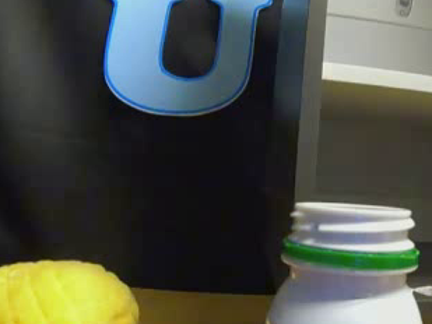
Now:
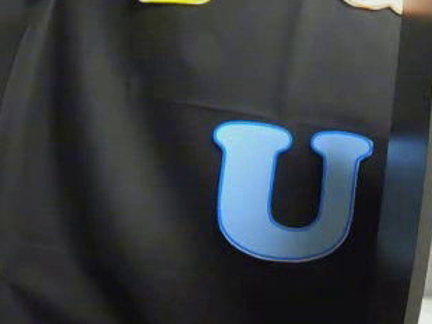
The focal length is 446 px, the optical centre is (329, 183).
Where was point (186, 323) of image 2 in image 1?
[64, 199]
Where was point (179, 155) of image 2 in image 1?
[69, 16]
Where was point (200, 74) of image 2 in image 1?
out of view
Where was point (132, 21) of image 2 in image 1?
out of view
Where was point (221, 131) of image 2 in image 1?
out of view
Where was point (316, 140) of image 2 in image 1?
out of view
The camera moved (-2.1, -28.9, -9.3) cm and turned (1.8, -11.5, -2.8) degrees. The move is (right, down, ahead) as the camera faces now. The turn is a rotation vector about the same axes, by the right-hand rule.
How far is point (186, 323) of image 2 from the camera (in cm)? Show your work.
Same point in image 1: (64, 199)
Lens distortion: too large to triangulate
Estimated depth ≈ 83.9 cm
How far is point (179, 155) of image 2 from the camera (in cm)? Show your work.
Same point in image 1: (69, 16)
Lens distortion: too large to triangulate
Estimated depth ≈ 85.0 cm
